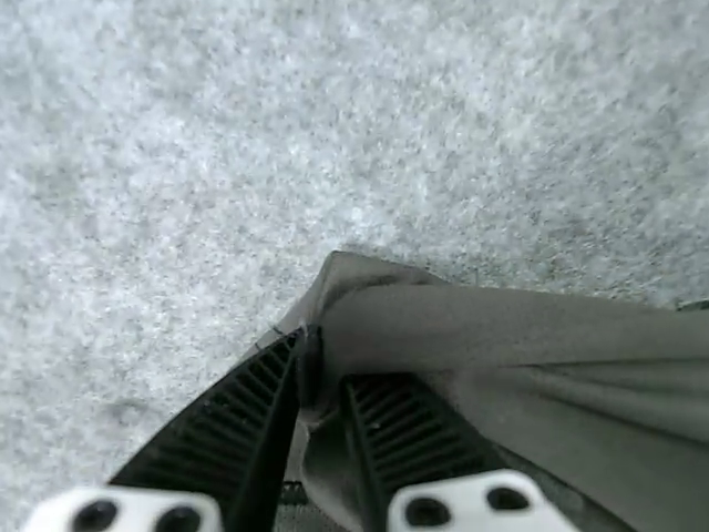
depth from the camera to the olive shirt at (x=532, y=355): 121 millimetres.
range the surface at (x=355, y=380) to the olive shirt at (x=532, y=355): 43 millimetres.
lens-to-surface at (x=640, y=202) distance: 130 millimetres.
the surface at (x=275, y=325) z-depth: 143 millimetres.
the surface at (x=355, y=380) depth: 114 millimetres.
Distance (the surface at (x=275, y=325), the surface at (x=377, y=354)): 36 millimetres.
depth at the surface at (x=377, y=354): 120 millimetres.
